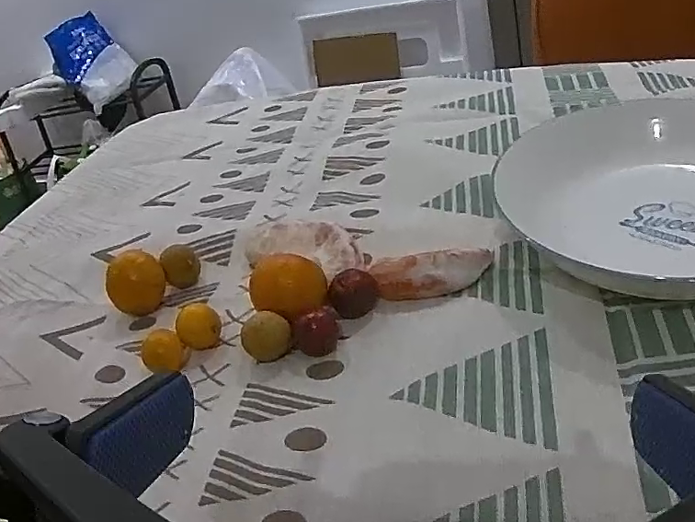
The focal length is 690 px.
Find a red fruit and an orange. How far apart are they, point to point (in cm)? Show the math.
Red fruit: pixel (355, 288), depth: about 35.5 cm
Orange: pixel (289, 284), depth: about 34.7 cm
Offset in the image plane: about 3.4 cm
Depth offset = 35.5 - 34.7 = 0.8 cm
Distance = sqrt(offset in the image plane^2 + depth offset^2) = sqrt(3.4^2 + 0.8^2) = 3.5 cm
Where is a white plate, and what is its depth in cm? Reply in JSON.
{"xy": [646, 197], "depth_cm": 40.4}
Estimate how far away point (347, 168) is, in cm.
50.7
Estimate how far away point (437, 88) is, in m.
0.638
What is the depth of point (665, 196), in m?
0.403
